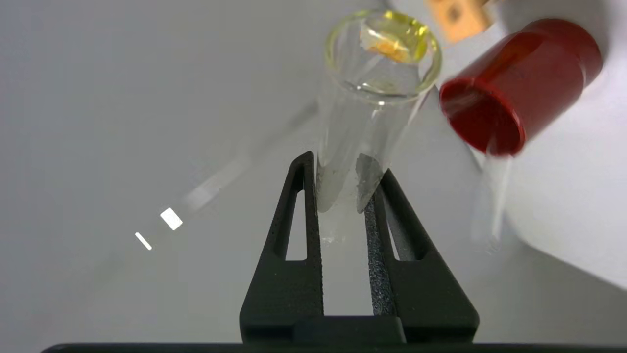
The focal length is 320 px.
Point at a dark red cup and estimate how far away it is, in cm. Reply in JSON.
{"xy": [510, 93], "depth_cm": 22.2}
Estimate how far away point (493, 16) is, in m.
0.29
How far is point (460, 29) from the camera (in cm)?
21.0
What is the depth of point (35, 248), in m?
0.38
